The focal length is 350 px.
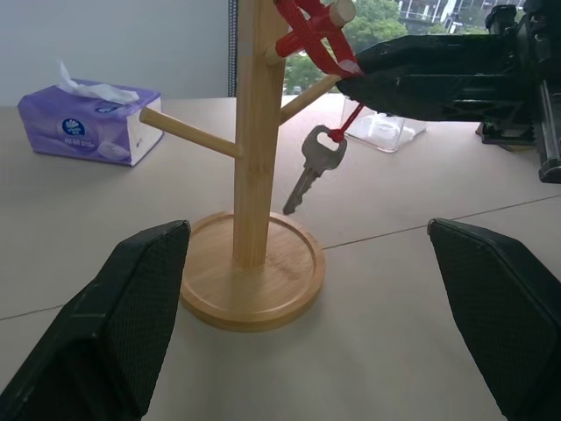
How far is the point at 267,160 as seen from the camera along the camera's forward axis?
0.730 feet

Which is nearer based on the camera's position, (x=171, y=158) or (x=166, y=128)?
(x=166, y=128)

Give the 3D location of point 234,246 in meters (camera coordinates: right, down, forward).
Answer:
(-0.036, 0.028, 0.271)

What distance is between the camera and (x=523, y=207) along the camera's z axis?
411mm

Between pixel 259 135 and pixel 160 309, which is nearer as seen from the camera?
pixel 160 309

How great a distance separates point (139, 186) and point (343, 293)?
23.7cm

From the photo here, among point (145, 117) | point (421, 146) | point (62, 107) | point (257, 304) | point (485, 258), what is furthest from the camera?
point (421, 146)

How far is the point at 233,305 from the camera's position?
24.0 cm

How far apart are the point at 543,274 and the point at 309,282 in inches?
8.07

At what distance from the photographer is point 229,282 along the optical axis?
255mm

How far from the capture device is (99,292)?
62 millimetres

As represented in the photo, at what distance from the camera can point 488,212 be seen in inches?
15.53

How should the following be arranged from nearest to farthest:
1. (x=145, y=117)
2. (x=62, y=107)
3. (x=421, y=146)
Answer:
(x=145, y=117)
(x=62, y=107)
(x=421, y=146)

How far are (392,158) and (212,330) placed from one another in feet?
1.174

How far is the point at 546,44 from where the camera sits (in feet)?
0.460

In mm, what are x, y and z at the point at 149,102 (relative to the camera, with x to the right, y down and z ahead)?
(-154, -128, 406)

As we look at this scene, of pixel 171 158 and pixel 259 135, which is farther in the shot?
pixel 171 158

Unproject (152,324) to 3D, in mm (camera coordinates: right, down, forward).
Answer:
(-27, 24, 73)

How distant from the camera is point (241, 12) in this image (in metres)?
0.172

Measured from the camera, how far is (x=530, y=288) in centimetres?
6.3

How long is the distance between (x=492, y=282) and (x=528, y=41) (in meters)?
0.130

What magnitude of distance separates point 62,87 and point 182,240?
40.2 cm

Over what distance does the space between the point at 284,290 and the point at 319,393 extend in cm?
7.4
